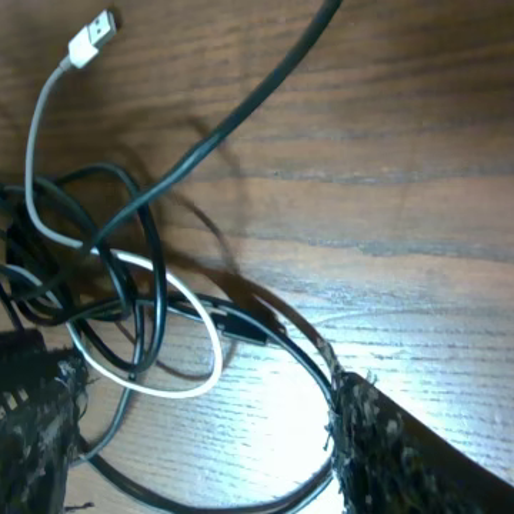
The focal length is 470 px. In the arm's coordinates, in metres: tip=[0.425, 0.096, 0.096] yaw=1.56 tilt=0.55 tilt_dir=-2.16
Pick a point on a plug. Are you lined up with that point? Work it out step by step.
Plug: pixel (100, 30)
Going straight down, the gripper lands at: (310, 311)
Offset right in the picture ≈ -0.094 m
Offset up in the picture ≈ 0.117 m
Picture right, in the arm's axes = (cos(yaw), sin(yaw)) = (cos(1.56), sin(1.56)) = (0.011, 1.000)
Picture up, in the arm's axes = (-sin(yaw), cos(yaw)) = (-1.000, 0.011)
Move = offset right × picture right + offset up × picture up = -0.094 × (0.011, 1.000) + 0.117 × (-1.000, 0.011) = (-0.118, -0.093) m
Goal = tip + move = (0.425, 0.096) + (-0.118, -0.093) = (0.307, 0.003) m
Length of the move = √((-0.118)² + (-0.093)²) = 0.150 m
Lined up (within 0.02 m)? 0.150 ≥ 0.02, so no
